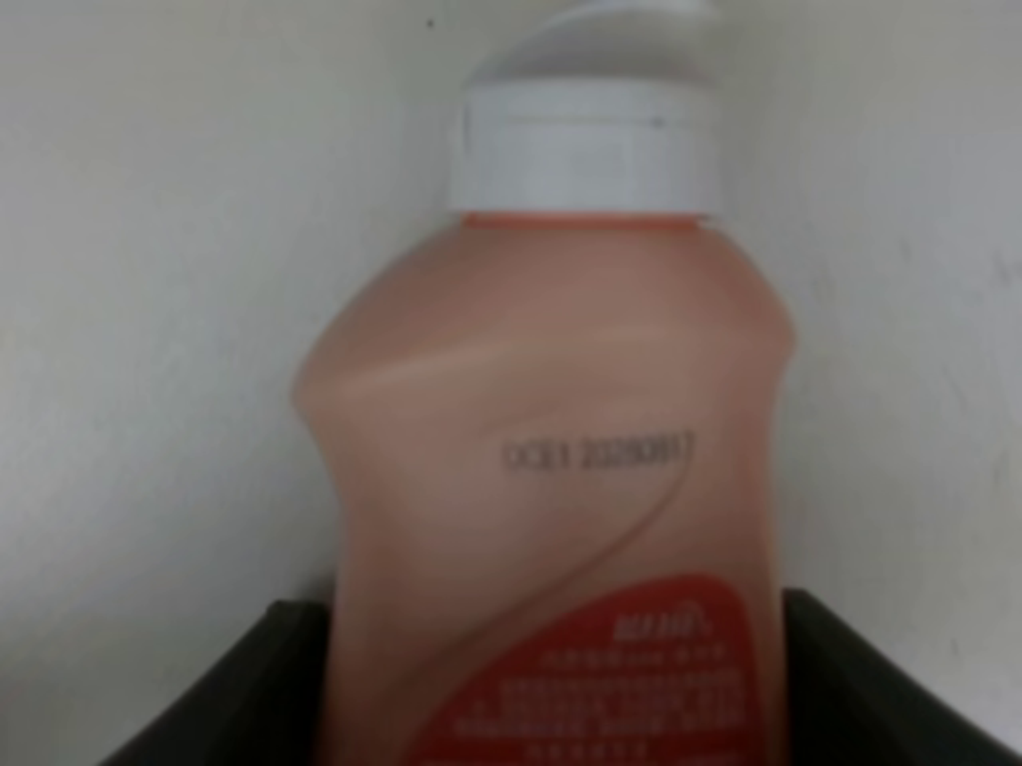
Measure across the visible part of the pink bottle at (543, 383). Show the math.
True size ≈ 4.6 cm
Endpoints: (296, 383), (778, 383)
Size in pixels = 778 - 296 = 482 px
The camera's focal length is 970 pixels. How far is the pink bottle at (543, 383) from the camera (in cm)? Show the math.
Distance from the camera = focal length × true size / size in pixels = 970 × 4.6 / 482 = 9.3 cm
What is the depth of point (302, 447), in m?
0.114
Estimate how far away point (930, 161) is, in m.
0.111
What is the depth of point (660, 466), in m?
0.085
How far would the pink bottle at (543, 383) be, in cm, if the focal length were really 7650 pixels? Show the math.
Distance from the camera = focal length × true size / size in pixels = 7650 × 4.6 / 482 = 73.0 cm
